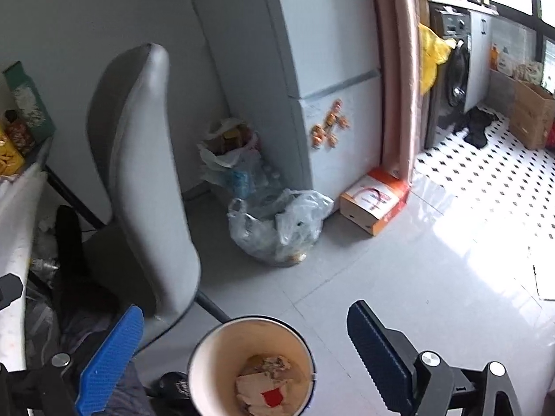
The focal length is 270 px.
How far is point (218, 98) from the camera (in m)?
1.132
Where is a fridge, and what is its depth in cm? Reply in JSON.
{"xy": [284, 3], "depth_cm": 51.4}
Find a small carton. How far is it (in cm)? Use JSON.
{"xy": [370, 202], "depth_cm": 99.6}
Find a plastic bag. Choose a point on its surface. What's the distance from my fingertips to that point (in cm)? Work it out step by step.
Where the fingertips would meet: at (246, 302), depth ≈ 12.9 cm
Plastic bag: at (282, 238), depth ≈ 89.1 cm
Ahead = object depth - fingertip depth = 89.1 - 12.9 = 76.2 cm
Right of the fingertips ≈ 12.5 cm
Down from the fingertips ≈ -0.1 cm
Straight-line distance = sqrt(ahead^2 + right^2 + down^2) = sqrt(76.2^2 + 12.5^2 + (-0.1)^2) = 77.2 cm
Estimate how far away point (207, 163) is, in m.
1.030
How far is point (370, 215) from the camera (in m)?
0.974
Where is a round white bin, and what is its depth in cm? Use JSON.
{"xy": [220, 356], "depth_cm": 54.5}
